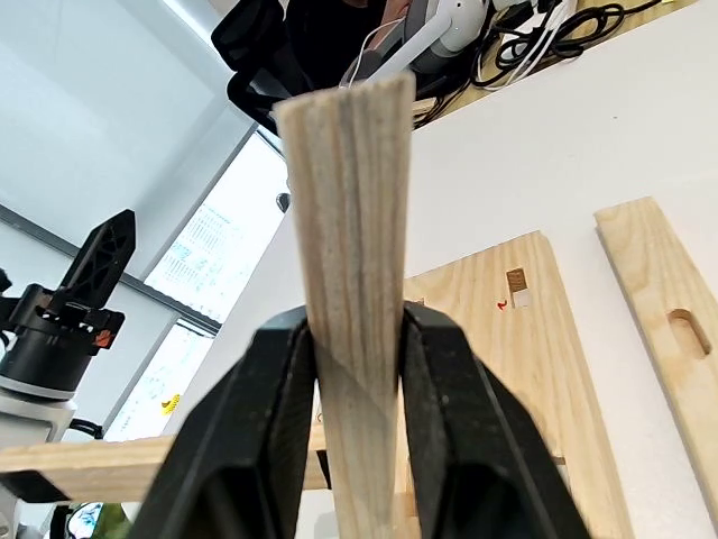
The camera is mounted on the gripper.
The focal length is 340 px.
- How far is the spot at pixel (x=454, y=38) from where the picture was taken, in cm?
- around 51.5 centimetres
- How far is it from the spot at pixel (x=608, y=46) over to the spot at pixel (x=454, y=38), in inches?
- around 8.8 inches
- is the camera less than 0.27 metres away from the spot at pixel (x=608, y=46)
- no
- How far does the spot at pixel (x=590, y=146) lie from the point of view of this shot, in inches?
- around 12.4 inches
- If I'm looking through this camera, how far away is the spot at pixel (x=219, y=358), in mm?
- around 586 millimetres
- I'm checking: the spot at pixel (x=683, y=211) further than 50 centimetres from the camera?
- no
